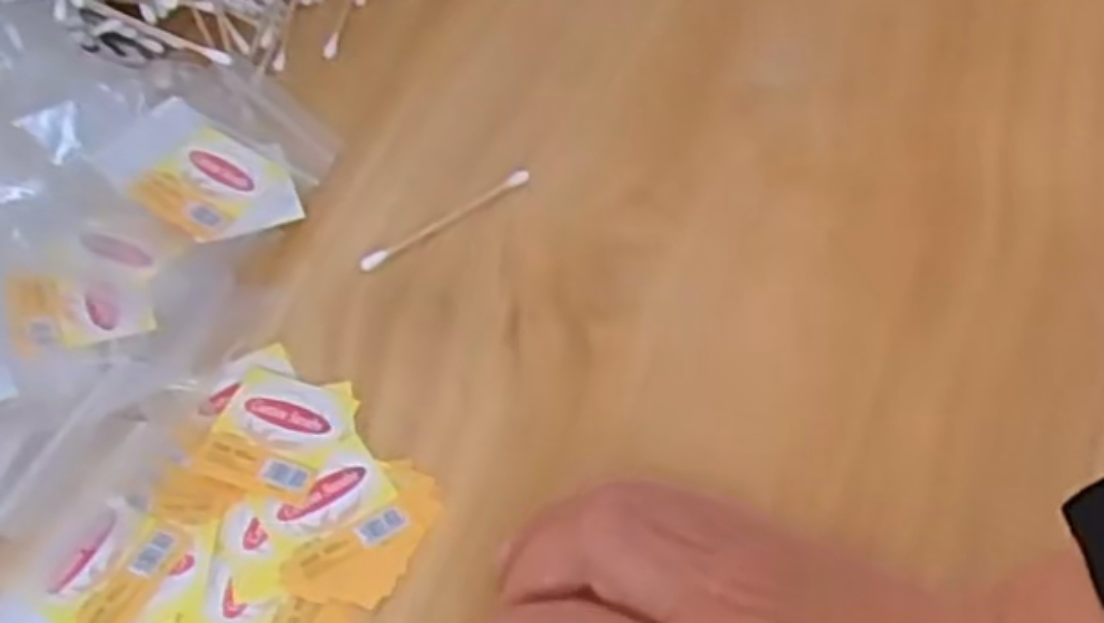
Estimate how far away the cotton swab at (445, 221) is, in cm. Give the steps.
Endpoints: (358, 268), (529, 172)
Real span ≈ 7.2 cm
Span in pixels = √((529 − 358)² + (268 − 172)²) = 196 px
Focal length ≈ 1170 px
Distance from the camera = focal length × real span ÷ span in pixels = 1170 × 7.2 ÷ 196 = 43.0 cm
